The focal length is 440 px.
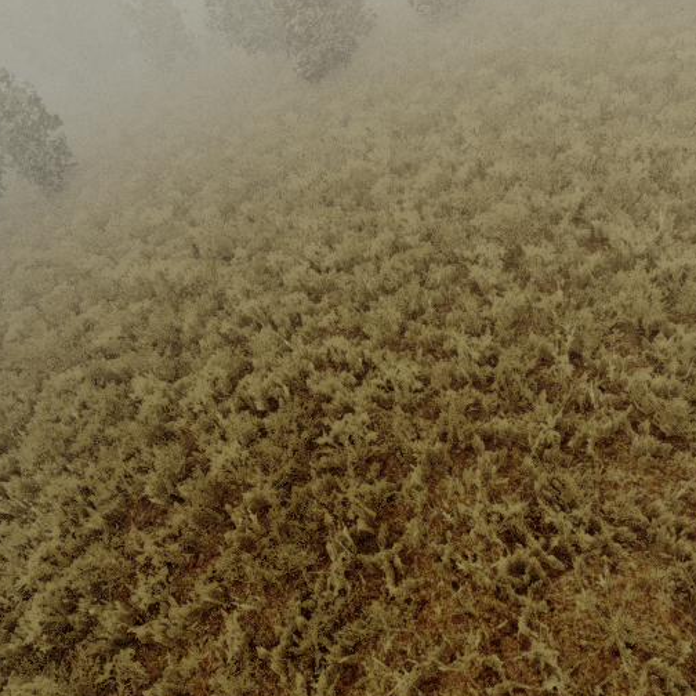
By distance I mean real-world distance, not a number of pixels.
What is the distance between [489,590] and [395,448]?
163 centimetres

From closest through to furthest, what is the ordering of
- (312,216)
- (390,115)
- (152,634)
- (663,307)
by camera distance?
(152,634) → (663,307) → (312,216) → (390,115)

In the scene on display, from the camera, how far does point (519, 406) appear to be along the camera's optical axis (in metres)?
5.13

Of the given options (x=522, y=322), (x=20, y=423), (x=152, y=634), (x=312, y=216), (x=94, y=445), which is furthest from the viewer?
(x=312, y=216)

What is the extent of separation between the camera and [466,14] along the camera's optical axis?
1506 cm

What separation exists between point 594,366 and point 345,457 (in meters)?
2.99

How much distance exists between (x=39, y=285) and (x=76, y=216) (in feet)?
11.7

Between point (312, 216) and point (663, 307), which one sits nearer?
point (663, 307)

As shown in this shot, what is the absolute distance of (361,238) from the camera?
8252 mm

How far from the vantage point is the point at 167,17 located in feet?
84.4

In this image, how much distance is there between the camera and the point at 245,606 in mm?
4315

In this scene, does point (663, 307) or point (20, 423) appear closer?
point (663, 307)

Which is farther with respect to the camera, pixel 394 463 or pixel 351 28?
pixel 351 28

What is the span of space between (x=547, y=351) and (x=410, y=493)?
7.72 ft

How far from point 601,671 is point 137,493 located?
5.22 metres

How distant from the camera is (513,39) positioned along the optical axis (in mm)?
11958

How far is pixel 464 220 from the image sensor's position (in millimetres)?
7591

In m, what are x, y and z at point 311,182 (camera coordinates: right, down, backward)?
(-0.86, -3.85, -9.95)

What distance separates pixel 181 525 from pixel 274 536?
4.31 ft

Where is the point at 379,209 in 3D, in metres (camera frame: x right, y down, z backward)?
(0.62, -2.84, -8.77)

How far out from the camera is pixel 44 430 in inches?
271

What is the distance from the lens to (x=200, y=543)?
205 inches

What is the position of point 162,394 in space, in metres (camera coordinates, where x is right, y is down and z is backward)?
(-2.76, 0.66, -6.58)
